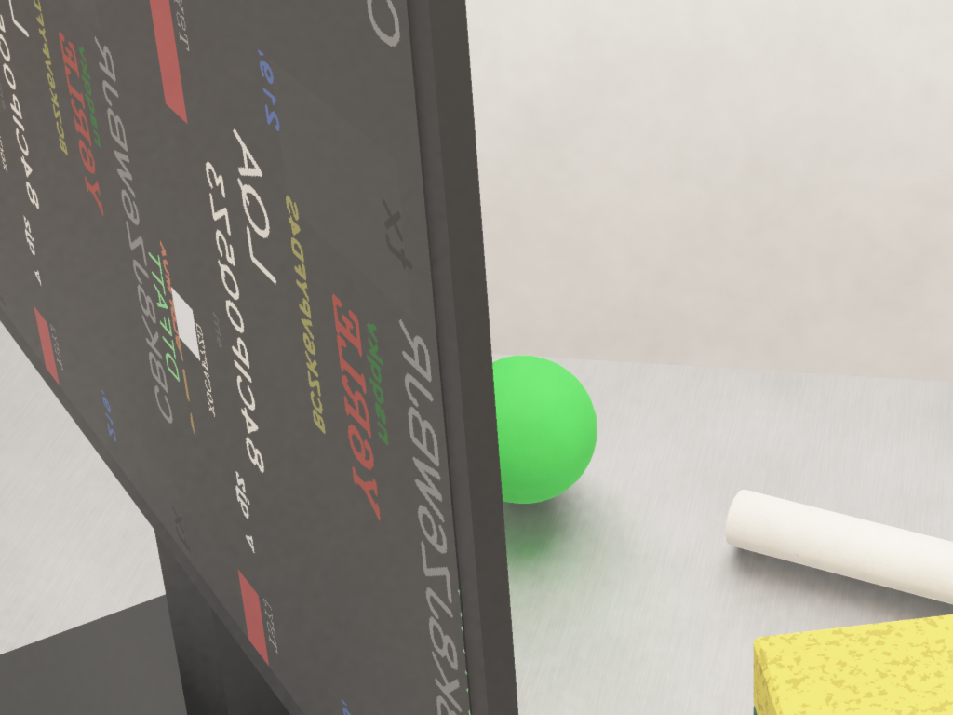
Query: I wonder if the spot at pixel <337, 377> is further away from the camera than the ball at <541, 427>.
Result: No
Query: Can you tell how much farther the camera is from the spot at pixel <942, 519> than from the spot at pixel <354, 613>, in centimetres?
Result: About 36.9cm further away.
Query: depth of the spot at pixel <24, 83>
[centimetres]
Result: Somewhere near 73.2cm.
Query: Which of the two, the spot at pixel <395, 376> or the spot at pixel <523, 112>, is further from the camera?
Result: The spot at pixel <523, 112>, I'd say.
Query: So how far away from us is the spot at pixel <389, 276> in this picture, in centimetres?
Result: Its depth is about 48.1cm.
